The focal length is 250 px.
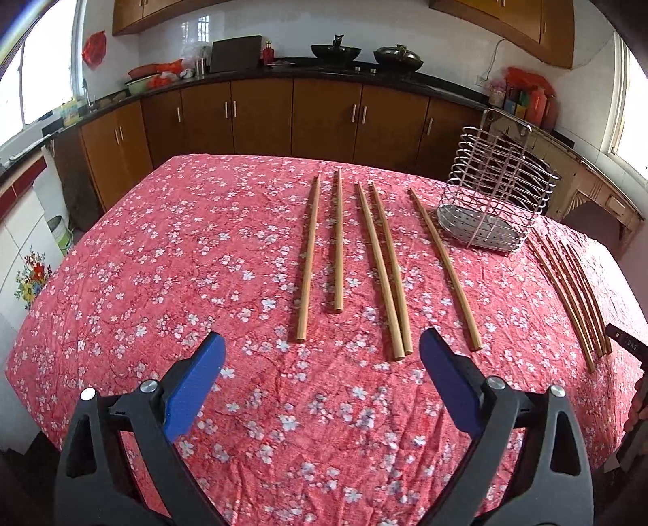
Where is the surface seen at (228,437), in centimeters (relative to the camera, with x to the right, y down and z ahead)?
(-5.8, 10.7, 11.8)

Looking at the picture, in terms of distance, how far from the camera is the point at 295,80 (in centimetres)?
106.4

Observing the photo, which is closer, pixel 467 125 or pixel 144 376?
pixel 144 376

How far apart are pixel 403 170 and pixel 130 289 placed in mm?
1478

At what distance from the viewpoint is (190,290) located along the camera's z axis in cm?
19.5

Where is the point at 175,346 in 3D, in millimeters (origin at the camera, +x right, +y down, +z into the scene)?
(-110, 63, 156)

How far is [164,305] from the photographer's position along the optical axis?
180 mm

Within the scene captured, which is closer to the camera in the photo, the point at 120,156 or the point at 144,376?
the point at 144,376

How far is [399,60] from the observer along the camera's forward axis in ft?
3.40

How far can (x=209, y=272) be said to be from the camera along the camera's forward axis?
8.33 inches

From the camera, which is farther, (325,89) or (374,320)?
(325,89)

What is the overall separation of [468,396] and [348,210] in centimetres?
26.0

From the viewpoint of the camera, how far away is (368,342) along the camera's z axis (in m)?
0.18

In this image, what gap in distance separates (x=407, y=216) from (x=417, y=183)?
0.366 ft

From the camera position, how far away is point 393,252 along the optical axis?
24.1 centimetres

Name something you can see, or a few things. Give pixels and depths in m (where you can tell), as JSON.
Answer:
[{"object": "wire utensil holder", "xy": [498, 194]}, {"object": "red floral tablecloth", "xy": [162, 263], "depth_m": 0.213}]

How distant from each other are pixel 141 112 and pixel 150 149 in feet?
1.05

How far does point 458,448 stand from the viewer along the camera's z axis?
116 millimetres
